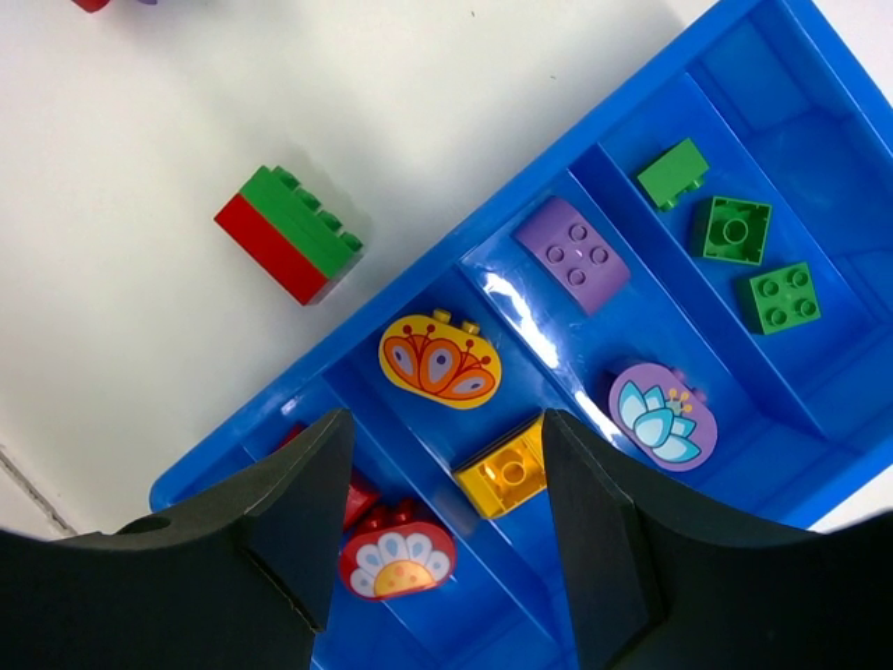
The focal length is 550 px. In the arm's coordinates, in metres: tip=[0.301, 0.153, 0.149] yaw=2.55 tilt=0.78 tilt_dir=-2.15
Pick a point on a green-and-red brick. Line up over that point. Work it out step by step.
Green-and-red brick: at (290, 233)
Spot straight below the gripper: (451, 366)
Error right in the picture ≈ -0.081 m
Error up in the picture ≈ 0.067 m
Picture right, in the arm's axes = (cos(yaw), sin(yaw)) = (cos(2.55), sin(2.55)) = (-0.830, 0.558)
Picture up, in the arm's axes = (-sin(yaw), cos(yaw)) = (-0.558, -0.830)
Move = error right × picture right + error up × picture up = -0.081 × (-0.830, 0.558) + 0.067 × (-0.558, -0.830) = (0.030, -0.101) m
Goal = tip + move = (0.301, 0.153) + (0.030, -0.101) = (0.331, 0.052) m
Length of the move = √(0.030² + (-0.101)²) = 0.105 m
Lined up to begin with (within 0.02 m)? 0.105 ≥ 0.02, so no
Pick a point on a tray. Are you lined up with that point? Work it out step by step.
Tray: at (823, 126)
Spot straight below the gripper: (451, 366)
Error right in the picture ≈ 0.164 m
Error up in the picture ≈ 0.110 m
Picture right, in the arm's axes = (cos(yaw), sin(yaw)) = (cos(2.55), sin(2.55)) = (-0.830, 0.558)
Picture up, in the arm's axes = (-sin(yaw), cos(yaw)) = (-0.558, -0.830)
Move = error right × picture right + error up × picture up = 0.164 × (-0.830, 0.558) + 0.110 × (-0.558, -0.830) = (-0.198, 0.000) m
Goal = tip + move = (0.301, 0.153) + (-0.198, 0.000) = (0.103, 0.153) m
Length of the move = √((-0.198)² + 0.000²) = 0.198 m
Lined up (within 0.02 m)? 0.198 ≥ 0.02, so no
